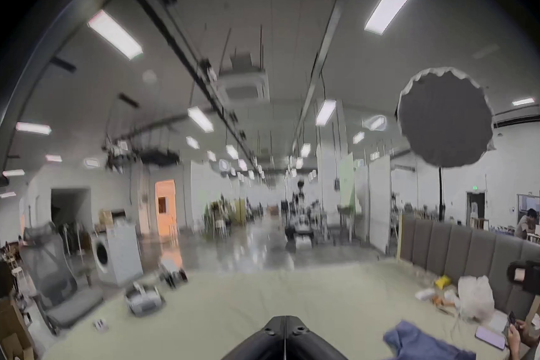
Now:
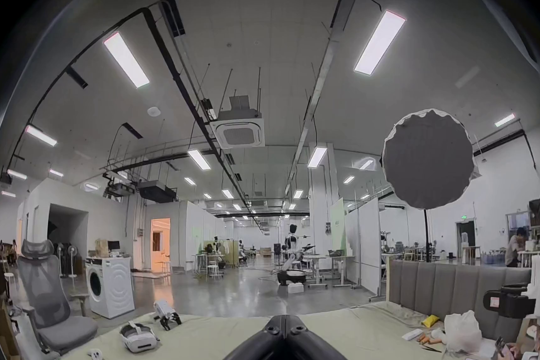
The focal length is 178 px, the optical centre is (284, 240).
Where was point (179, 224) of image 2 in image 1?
[184, 186]
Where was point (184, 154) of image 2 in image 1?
[184, 116]
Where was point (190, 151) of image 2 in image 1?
[190, 111]
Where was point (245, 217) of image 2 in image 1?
[251, 175]
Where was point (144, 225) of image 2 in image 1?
[148, 191]
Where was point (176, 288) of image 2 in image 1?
[184, 249]
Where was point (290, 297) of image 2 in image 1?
[298, 253]
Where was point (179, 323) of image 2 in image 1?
[186, 281]
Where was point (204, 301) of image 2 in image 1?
[212, 259]
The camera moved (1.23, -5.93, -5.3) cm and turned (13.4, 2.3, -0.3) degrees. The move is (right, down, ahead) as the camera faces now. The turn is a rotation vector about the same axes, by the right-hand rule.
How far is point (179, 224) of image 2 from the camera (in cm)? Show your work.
Match in image 1: (184, 186)
Lens distortion: too large to triangulate
Depth ≈ 646.7 cm
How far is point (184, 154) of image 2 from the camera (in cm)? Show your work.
Match in image 1: (184, 116)
Lens distortion: too large to triangulate
Depth ≈ 428.9 cm
